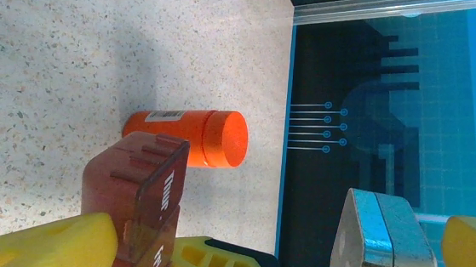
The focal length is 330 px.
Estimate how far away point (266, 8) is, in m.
0.680
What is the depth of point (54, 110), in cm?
24.9
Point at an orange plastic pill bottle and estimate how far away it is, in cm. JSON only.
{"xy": [216, 134], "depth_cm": 27.7}
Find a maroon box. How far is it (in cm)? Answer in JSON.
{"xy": [133, 181], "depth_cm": 9.2}
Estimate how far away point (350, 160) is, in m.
0.766
